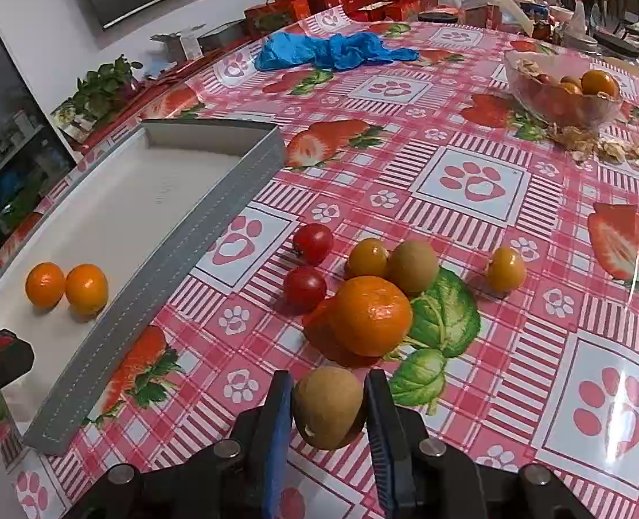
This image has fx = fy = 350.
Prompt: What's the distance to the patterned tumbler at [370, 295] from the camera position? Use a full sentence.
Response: I can't spot any patterned tumbler.

Prompt: Camera-wise, point [97, 223] or point [103, 63], which is closer? Use a full sentence.
Response: The nearer to the camera, of point [97, 223] and point [103, 63], is point [97, 223].

Prompt: Camera distance of point [310, 157]? Use a full sentence.
Response: The distance from the camera to point [310, 157] comes out to 11.4 inches.

